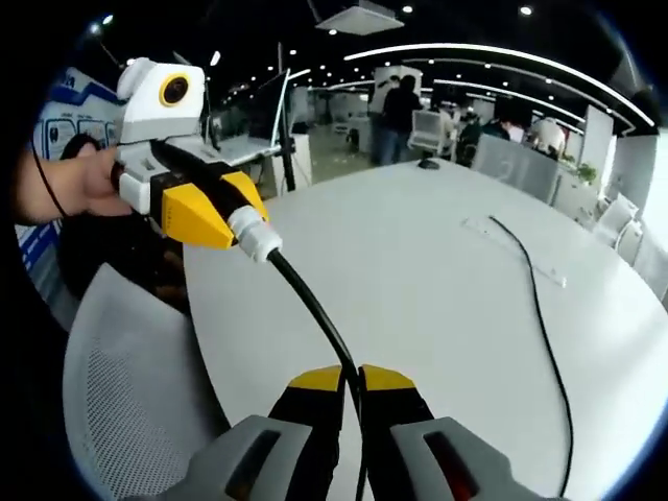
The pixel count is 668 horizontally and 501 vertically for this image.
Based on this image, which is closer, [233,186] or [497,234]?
[233,186]

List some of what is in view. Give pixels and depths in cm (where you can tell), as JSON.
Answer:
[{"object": "mesh chair", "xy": [125, 407]}, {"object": "gland", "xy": [254, 237], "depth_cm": 10.1}, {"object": "cable", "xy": [313, 307]}]

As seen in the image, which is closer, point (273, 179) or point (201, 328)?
point (201, 328)

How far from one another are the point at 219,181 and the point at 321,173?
3.188 metres

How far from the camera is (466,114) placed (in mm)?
2678

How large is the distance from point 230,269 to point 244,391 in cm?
24.1

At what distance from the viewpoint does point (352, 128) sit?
3.896 metres

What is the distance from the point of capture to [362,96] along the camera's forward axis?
369.2 centimetres

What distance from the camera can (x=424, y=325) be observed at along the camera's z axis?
0.277 m

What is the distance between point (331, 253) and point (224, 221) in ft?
1.003

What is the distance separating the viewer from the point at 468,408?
0.177 meters

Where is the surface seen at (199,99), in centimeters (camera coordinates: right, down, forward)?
(-12.2, -13.5, 11.9)

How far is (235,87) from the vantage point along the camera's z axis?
9.787 ft

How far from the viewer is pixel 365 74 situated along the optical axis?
12.256 ft

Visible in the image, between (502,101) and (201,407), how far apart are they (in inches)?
175.43

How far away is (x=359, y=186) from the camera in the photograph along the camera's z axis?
0.673 meters

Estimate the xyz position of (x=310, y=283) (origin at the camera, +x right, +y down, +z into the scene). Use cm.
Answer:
(-5.3, 3.9, 34.8)
